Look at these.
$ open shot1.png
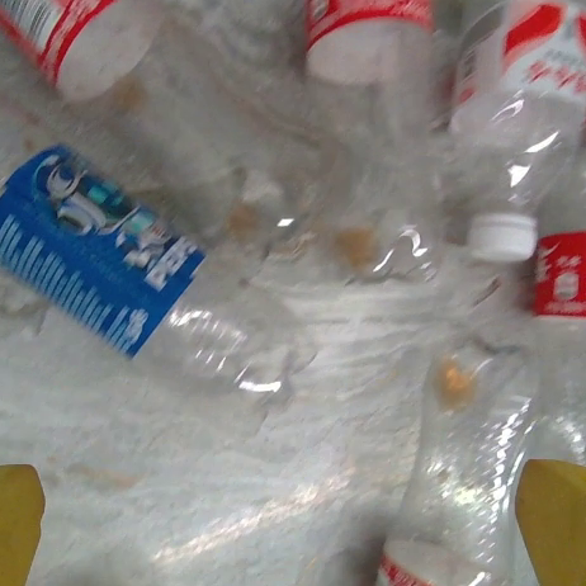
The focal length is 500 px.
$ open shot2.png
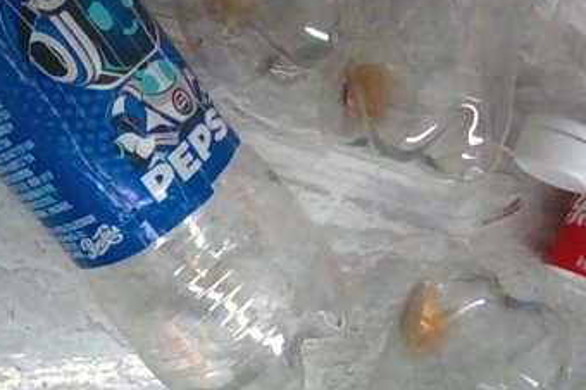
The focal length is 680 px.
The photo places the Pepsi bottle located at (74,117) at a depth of 6.1 inches.
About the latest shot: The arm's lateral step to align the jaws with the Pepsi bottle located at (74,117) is 1.8 inches left.
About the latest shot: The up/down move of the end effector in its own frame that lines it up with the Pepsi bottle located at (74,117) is 0.2 inches up.
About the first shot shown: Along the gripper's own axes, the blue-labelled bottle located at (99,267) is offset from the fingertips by 2.7 inches left, 0.1 inches up and 4.4 inches forward.
